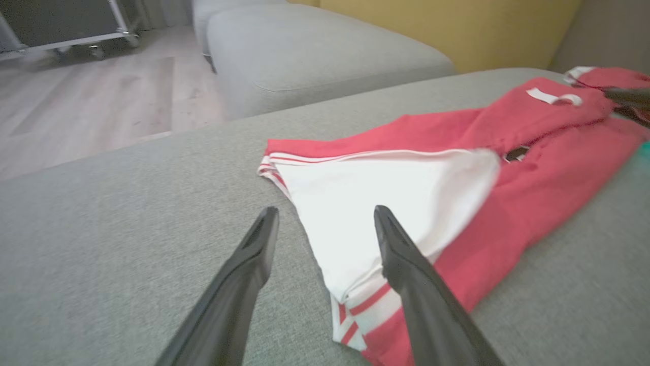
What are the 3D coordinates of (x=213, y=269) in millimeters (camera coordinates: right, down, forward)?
(-71, 49, 157)

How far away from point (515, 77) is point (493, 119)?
286 mm

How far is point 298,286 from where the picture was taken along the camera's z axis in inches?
5.86

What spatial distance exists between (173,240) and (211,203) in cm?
3.9

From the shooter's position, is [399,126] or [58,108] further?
[58,108]

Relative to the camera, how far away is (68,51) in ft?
6.236

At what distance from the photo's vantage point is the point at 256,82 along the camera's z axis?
1.711 ft

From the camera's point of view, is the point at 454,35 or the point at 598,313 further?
the point at 454,35

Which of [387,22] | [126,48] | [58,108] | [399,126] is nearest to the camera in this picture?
[399,126]

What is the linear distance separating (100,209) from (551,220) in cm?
34.6

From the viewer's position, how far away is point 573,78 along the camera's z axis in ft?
1.151

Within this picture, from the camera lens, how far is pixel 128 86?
4.573 ft

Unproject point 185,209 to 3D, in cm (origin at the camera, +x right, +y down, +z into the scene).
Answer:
(-11.1, 1.2, 19.5)

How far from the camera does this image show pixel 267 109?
0.507 m

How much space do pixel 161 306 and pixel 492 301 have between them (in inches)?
7.65

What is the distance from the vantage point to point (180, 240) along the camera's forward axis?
0.569 feet

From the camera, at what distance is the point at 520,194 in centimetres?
17.8

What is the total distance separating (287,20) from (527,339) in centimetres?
99.2

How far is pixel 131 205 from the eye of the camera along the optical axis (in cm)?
20.1

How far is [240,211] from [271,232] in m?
0.112

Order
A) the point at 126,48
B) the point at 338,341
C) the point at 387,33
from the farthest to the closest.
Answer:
the point at 126,48, the point at 387,33, the point at 338,341

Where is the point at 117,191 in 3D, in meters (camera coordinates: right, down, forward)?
(-0.186, -0.001, 0.216)
